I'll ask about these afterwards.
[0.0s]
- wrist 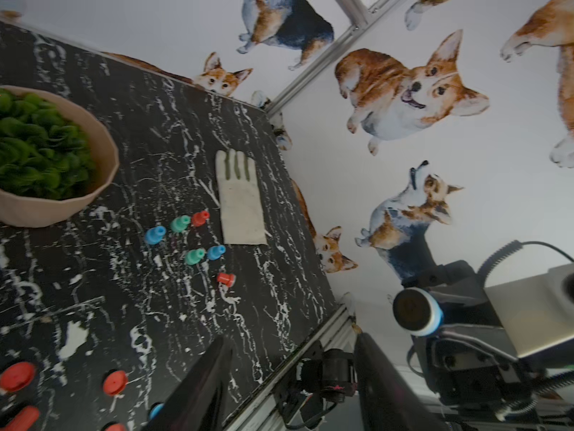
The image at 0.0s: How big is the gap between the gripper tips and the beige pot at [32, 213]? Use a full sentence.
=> The beige pot at [32, 213] lies roughly 34.7 centimetres from the fingertips.
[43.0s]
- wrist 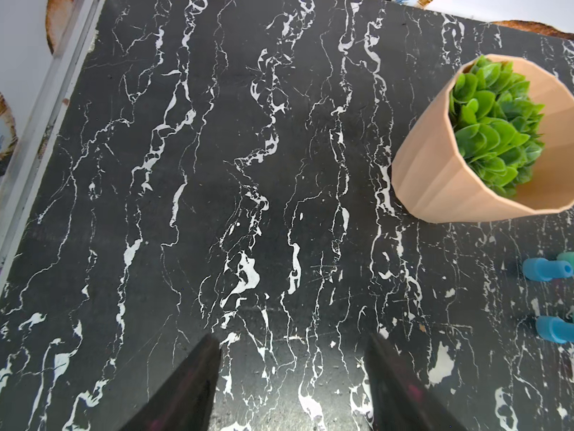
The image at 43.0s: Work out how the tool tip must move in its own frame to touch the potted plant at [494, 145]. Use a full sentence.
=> Measured from the fingertips in the gripper frame, the potted plant at [494, 145] lies 15.7 centimetres right, 4.5 centimetres up and 12.8 centimetres forward.
